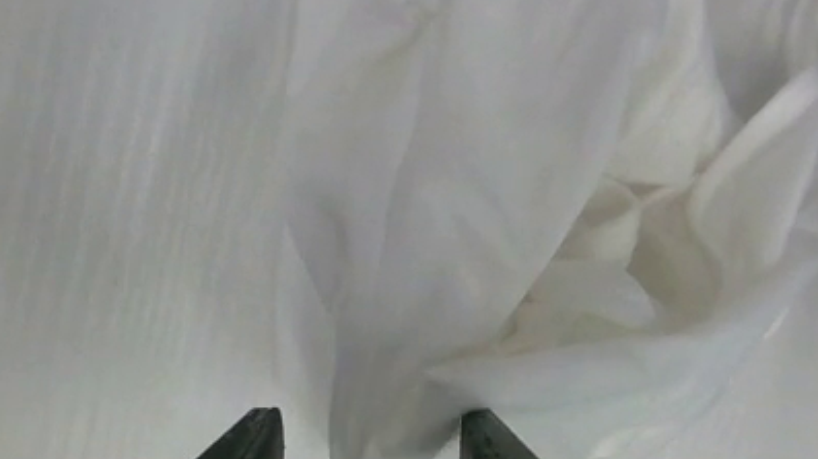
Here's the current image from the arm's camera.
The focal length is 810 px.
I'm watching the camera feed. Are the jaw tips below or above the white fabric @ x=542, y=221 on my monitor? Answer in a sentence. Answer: In the image, the jaw tips are below the white fabric @ x=542, y=221.
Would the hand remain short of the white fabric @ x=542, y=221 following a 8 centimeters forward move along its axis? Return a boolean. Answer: false
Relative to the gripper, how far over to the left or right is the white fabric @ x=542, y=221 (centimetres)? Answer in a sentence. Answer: Laterally, the white fabric @ x=542, y=221 lies away from the gripper tips by 3 centimeters right.
